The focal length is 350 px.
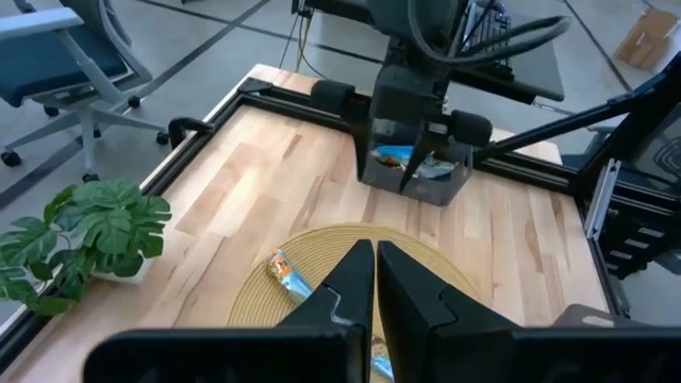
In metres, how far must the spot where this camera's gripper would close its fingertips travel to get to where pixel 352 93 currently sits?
0.283

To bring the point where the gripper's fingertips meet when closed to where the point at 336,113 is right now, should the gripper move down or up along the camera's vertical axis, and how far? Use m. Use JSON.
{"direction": "up", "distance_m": 0.104}

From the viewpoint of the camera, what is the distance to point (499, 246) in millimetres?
579

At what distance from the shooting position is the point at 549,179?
702 millimetres

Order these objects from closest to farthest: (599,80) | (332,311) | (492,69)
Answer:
(332,311) < (492,69) < (599,80)

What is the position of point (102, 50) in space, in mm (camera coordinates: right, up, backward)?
(-968, 579, -1370)

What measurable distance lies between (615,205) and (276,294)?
2.218 ft

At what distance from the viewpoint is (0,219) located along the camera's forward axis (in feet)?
4.527

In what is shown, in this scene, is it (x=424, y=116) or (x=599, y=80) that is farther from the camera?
(x=599, y=80)

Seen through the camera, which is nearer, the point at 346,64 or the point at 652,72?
the point at 346,64

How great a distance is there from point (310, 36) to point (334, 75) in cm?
63.8

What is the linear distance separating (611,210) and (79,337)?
89.6 cm

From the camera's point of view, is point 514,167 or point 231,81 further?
point 231,81

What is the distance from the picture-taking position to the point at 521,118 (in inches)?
93.61

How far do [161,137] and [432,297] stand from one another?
1.973 m

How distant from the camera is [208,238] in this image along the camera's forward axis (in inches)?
19.78

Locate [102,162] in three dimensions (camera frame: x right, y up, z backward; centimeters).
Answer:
(-115.3, 15.5, -163.4)

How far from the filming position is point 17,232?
0.358m

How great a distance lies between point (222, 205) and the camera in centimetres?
54.6

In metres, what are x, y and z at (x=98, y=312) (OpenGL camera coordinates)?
(-0.294, -0.141, -0.409)

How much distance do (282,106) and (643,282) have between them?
5.864 feet

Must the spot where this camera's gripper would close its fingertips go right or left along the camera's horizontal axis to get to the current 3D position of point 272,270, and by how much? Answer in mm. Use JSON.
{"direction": "left", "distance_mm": 105}

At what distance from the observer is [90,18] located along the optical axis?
1.321 m

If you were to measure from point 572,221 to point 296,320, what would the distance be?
73.6cm

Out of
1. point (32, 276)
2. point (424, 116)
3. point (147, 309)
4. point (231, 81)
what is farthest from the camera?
point (231, 81)

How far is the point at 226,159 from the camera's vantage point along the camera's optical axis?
61.7cm

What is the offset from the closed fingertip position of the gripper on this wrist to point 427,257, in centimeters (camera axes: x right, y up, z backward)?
(12.0, -7.9, -42.7)
